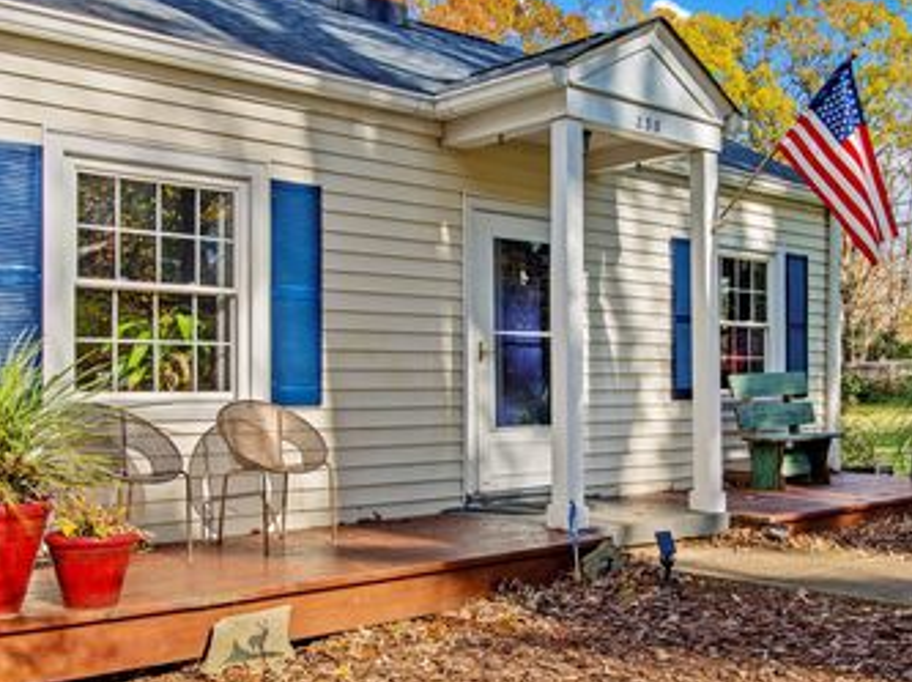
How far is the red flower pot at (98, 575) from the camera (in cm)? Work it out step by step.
Opposite edges: (46, 540), (140, 540)
Physical span ≈ 34.3 cm
Apparent span = 140 − 46 = 94 px
Focal length ≈ 1080 px
Depth = focal length × physical span / apparent span = 1080 × 34.3 / 94 = 394.1 cm
